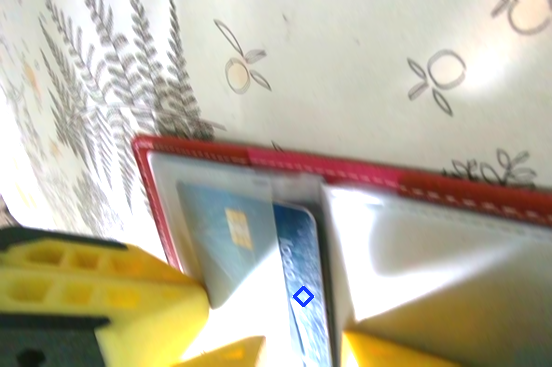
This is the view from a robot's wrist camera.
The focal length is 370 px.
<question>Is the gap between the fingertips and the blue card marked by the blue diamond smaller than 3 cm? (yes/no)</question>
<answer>yes</answer>
